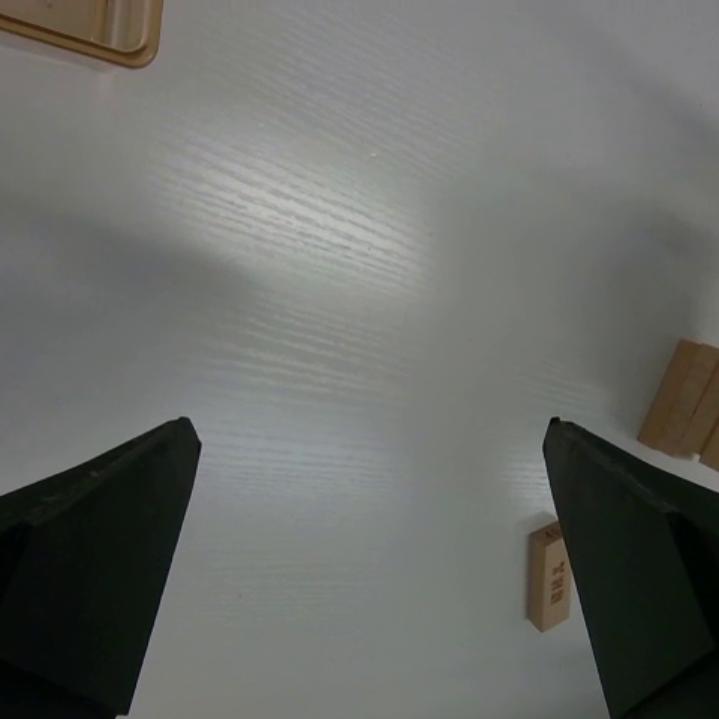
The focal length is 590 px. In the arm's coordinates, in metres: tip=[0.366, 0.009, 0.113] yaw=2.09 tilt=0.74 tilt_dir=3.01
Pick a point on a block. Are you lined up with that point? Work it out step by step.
Block: at (548, 568)
Going straight down, the gripper lands at: (248, 337)
Error right in the picture ≈ 0.177 m
Error up in the picture ≈ -0.177 m
Picture right, in the arm's axes = (cos(yaw), sin(yaw)) = (cos(2.09), sin(2.09)) = (-0.496, 0.868)
Picture up, in the arm's axes = (-sin(yaw), cos(yaw)) = (-0.868, -0.496)
Move = error right × picture right + error up × picture up = 0.177 × (-0.496, 0.868) + (-0.177) × (-0.868, -0.496) = (0.066, 0.241) m
Goal = tip + move = (0.366, 0.009) + (0.066, 0.241) = (0.432, 0.250) m
Length of the move = √(0.066² + 0.241²) = 0.250 m
Lined up (within 0.02 m)? 0.250 ≥ 0.02, so no
